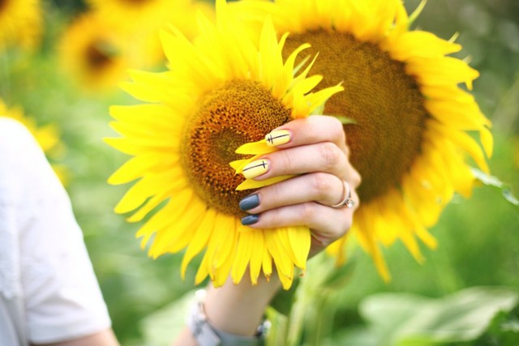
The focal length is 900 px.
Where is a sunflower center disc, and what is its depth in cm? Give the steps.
Position in the image: (369, 106)
Endpoints: (333, 32), (401, 177)
Apparent span = √((401 - 333)² + (177 - 32)²) = 160 px
Actual span ≈ 10.0 cm
Distance = focal length · actual span / apparent span = 900 · 10.0 / 160 = 56.2 cm
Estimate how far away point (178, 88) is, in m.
0.52
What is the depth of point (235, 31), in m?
0.50
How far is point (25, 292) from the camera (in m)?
0.58
